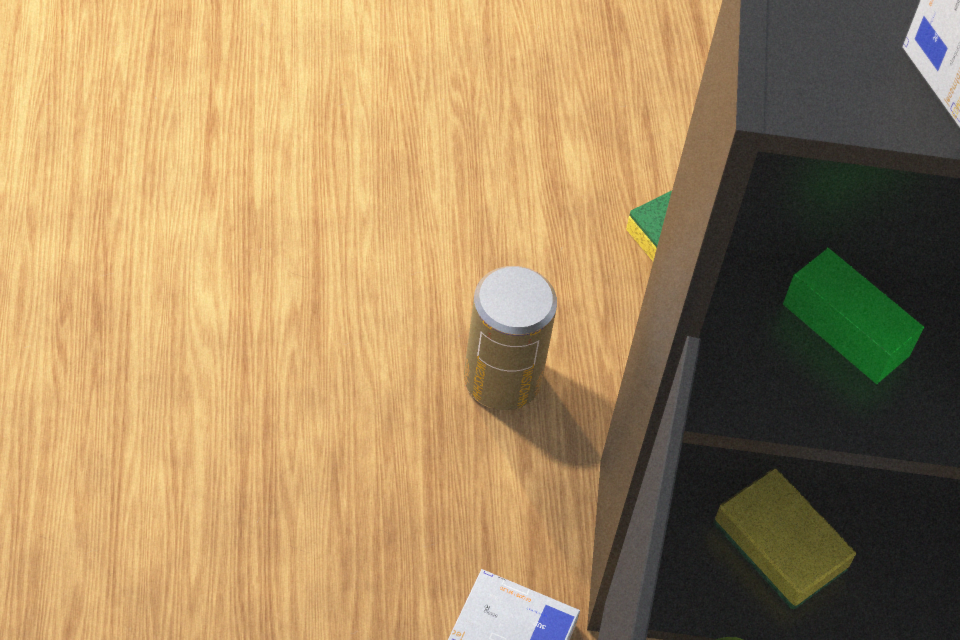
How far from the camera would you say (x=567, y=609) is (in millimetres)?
1412

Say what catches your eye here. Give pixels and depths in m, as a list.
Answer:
- sponge [784, 538]: 1.443 m

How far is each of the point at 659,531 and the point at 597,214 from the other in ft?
2.341

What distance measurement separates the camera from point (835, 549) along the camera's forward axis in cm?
144.1

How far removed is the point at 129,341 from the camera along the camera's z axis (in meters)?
1.550

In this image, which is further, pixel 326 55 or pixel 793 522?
pixel 326 55

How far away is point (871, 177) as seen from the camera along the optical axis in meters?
1.192

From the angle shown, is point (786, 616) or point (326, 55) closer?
point (786, 616)

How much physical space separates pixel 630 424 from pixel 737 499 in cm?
20.0

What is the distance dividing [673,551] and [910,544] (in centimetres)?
19.3

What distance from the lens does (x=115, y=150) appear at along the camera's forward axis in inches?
65.46

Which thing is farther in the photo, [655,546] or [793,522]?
[793,522]

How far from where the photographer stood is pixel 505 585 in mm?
1420

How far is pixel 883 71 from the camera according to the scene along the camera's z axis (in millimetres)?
970

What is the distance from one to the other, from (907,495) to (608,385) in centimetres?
26.1

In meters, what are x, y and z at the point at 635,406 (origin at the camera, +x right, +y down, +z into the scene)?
(0.108, 0.060, 1.280)

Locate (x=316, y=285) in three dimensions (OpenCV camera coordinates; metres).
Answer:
(-0.141, -0.030, 1.597)

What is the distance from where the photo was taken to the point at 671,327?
3.663 feet
